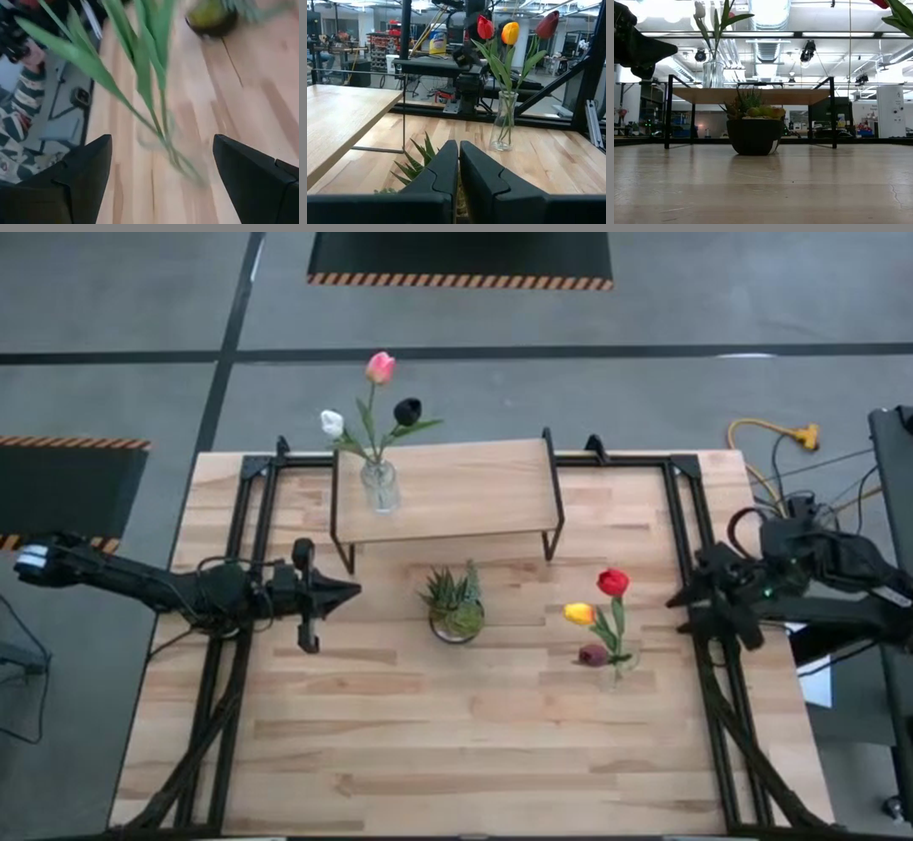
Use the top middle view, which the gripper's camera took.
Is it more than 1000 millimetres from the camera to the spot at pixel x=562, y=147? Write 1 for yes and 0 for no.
0
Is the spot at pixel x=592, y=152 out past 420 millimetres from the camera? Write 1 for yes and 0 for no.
1
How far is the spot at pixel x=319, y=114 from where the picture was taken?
266 millimetres
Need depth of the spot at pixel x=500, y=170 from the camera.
74 millimetres
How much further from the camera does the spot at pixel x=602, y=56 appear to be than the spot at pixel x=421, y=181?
597 millimetres
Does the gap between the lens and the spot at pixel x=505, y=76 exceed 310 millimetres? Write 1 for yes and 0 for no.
1
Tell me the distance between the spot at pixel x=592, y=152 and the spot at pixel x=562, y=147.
76 millimetres
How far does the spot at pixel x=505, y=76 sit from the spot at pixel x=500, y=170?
467 millimetres
